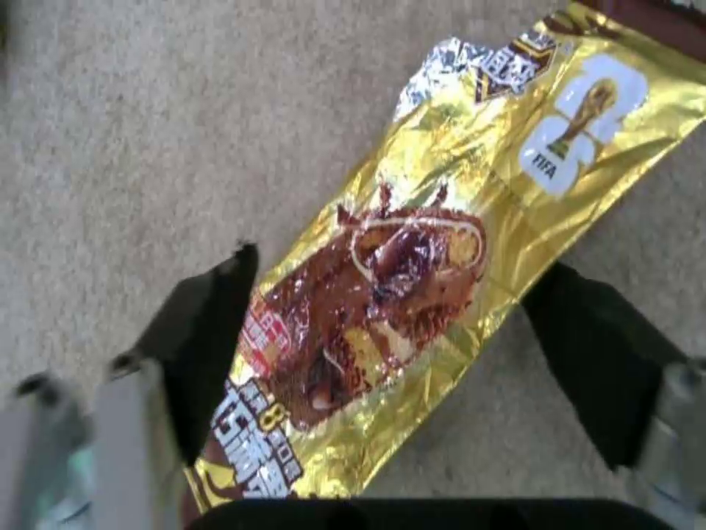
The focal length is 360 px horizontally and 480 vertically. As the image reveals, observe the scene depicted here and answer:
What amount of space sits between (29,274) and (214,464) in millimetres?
146

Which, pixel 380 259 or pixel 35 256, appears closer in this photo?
pixel 380 259

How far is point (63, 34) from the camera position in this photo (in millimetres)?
199

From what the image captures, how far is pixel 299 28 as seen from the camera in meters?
0.155

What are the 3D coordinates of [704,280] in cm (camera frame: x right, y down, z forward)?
(10.6, 0.3, 10.8)

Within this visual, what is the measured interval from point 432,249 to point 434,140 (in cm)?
2.9

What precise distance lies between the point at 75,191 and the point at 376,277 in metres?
0.171

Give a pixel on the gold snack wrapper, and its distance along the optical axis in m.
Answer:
(441,266), 0.118 m

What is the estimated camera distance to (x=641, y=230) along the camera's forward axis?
113 mm

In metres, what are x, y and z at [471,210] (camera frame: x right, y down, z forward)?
(0.038, -0.014, 0.116)

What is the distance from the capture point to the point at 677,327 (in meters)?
0.109

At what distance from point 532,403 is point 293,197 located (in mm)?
107

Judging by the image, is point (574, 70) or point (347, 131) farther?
point (347, 131)

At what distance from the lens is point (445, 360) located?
0.371ft

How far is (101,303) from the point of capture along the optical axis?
7.01 inches

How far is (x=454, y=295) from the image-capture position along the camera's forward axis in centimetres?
11.5

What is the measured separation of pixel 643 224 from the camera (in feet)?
0.372

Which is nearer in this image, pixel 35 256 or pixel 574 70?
pixel 574 70
